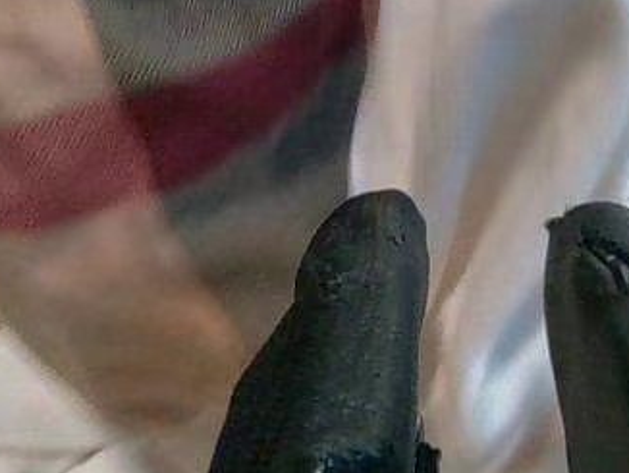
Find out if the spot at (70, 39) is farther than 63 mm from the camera yes
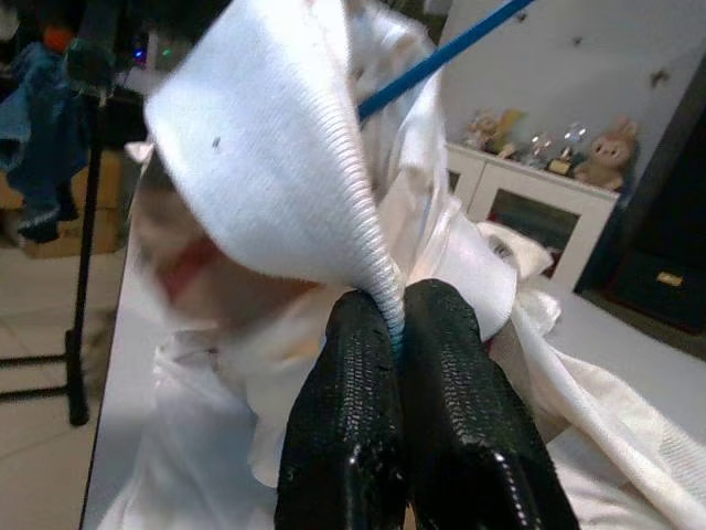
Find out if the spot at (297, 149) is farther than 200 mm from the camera no
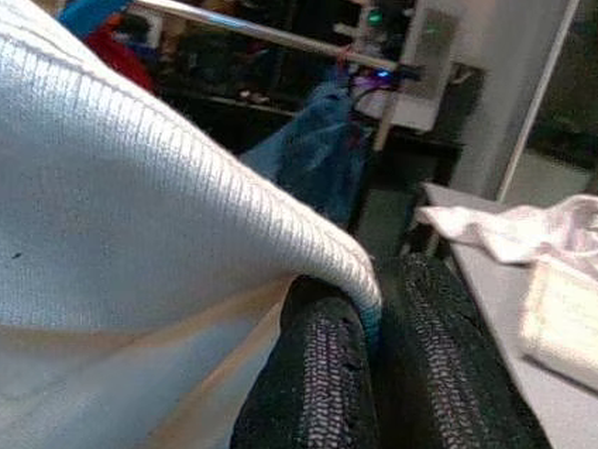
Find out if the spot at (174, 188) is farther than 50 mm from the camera yes
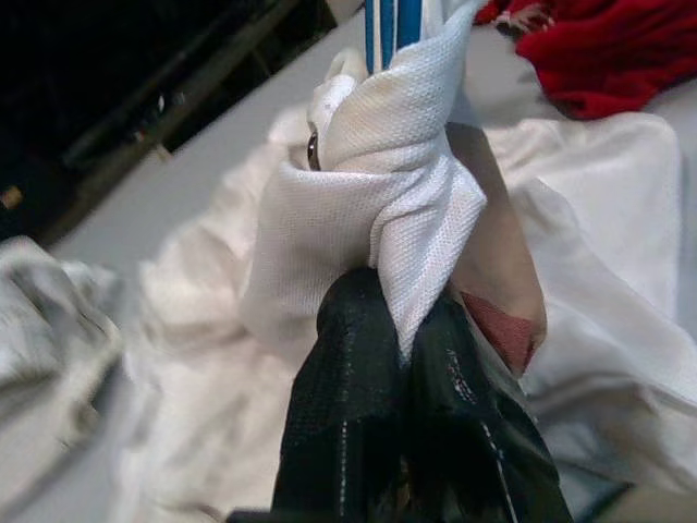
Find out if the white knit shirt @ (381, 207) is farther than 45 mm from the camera yes
